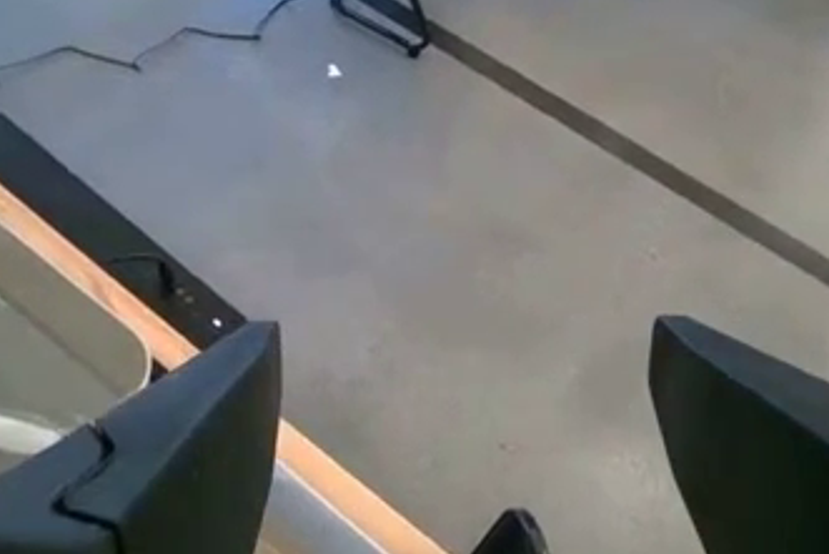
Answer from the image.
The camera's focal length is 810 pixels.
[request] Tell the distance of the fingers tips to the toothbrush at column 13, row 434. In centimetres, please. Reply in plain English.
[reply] Measured at the fingertips, my distance to the toothbrush at column 13, row 434 is 31.9 cm.
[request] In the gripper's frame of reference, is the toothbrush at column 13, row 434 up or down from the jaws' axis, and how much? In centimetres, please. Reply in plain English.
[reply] For the arm to point straight at the toothbrush at column 13, row 434, its up/down shift in the gripper's frame is 16.4 cm down.
